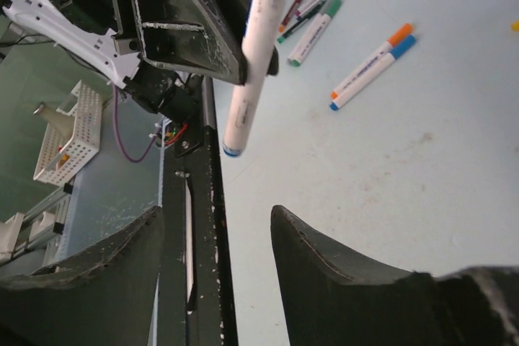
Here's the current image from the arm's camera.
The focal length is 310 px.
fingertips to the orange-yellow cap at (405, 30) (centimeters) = 37.9
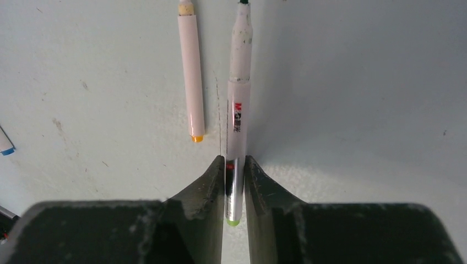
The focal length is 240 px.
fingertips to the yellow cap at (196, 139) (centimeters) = 2.7
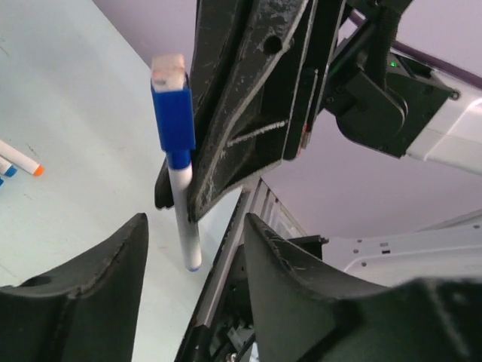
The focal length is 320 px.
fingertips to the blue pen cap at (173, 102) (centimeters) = 6.5
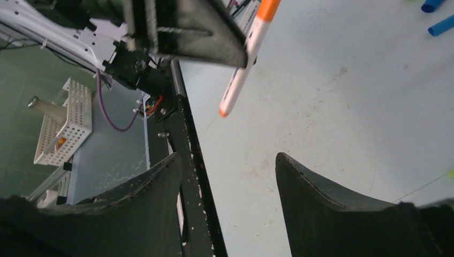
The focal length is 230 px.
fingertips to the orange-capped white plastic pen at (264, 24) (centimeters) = 9.7
